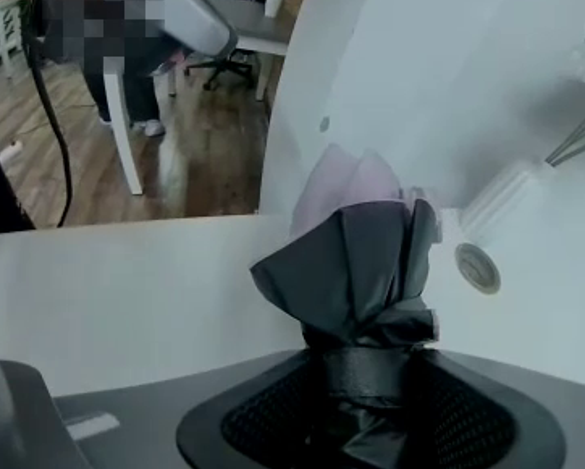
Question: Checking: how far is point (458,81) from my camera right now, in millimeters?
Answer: approx. 291 millimeters

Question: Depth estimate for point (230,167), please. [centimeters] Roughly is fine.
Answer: approx. 141 centimeters

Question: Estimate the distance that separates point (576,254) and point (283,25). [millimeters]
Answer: approx. 1276 millimeters

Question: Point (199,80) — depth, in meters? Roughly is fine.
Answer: approx. 2.03 meters

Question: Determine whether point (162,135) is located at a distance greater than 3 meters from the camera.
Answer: nope

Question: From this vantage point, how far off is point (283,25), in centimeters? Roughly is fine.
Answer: approx. 91 centimeters

